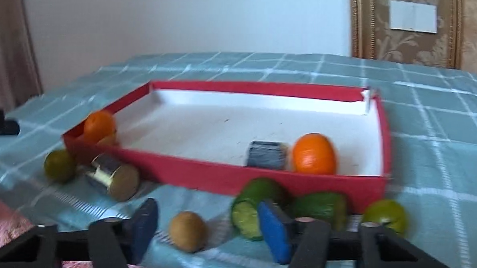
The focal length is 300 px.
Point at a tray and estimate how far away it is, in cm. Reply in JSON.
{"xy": [186, 133], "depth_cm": 34.2}
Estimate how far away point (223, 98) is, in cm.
40.1
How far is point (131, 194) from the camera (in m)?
0.246
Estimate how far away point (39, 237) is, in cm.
7.7
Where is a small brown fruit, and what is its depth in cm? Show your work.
Pixel: (188, 229)
Edges: (169, 226), (207, 236)
Span in pixels = √((207 - 169)² + (236 - 226)²) = 39 px
Real span ≈ 2.5 cm
Depth = focal length · real span / span in pixels = 300 · 2.5 / 39 = 19.2 cm
